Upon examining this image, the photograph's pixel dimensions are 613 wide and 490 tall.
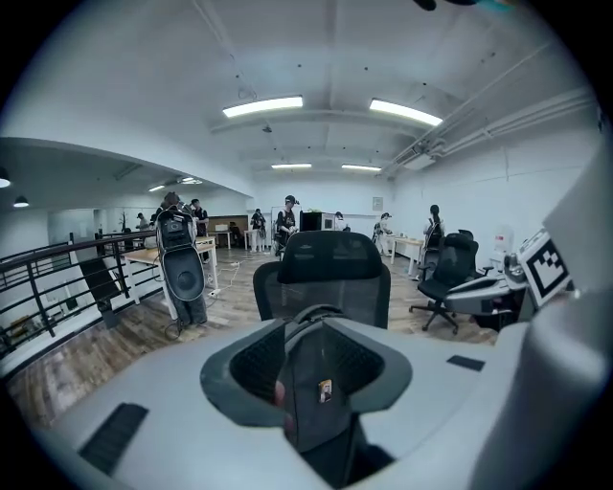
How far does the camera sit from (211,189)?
18.426 ft

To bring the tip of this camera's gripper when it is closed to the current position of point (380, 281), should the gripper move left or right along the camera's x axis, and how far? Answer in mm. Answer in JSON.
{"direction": "right", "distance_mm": 298}

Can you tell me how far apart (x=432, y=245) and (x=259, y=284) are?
305.5 centimetres

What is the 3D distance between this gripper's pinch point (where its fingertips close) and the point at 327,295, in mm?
418

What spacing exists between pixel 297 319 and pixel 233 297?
2.059m

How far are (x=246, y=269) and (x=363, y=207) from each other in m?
4.523

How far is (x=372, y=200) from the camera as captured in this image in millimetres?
5067

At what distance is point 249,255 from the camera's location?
476.0 cm

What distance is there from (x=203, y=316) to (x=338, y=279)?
171.0 centimetres

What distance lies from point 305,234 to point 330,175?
5469 millimetres

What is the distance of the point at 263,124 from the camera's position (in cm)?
279.1

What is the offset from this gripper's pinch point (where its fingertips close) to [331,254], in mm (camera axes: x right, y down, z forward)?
(81, -24, 369)

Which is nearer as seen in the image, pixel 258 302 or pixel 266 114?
pixel 258 302

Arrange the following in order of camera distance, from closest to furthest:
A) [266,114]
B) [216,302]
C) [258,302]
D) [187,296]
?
[258,302] → [187,296] → [216,302] → [266,114]

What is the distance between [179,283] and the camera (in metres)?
1.006

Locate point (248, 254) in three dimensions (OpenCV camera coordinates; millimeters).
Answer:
(-2016, 306, 4931)

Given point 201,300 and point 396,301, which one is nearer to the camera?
point 201,300

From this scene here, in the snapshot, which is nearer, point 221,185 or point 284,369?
point 284,369

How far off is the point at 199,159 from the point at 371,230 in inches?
228.87

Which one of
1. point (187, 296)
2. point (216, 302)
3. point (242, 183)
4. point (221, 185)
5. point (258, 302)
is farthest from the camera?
point (242, 183)

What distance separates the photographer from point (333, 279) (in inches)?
19.59

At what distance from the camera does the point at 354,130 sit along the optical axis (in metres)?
3.004

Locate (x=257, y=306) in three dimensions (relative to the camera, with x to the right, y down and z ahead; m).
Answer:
(-0.647, 0.827, 1.807)

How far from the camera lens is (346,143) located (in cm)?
363.1

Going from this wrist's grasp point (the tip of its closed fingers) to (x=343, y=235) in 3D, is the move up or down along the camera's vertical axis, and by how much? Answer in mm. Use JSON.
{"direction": "up", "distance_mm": 87}

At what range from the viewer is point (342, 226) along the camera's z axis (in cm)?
357.0

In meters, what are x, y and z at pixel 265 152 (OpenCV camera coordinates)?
(-1.361, -3.215, 4.392)
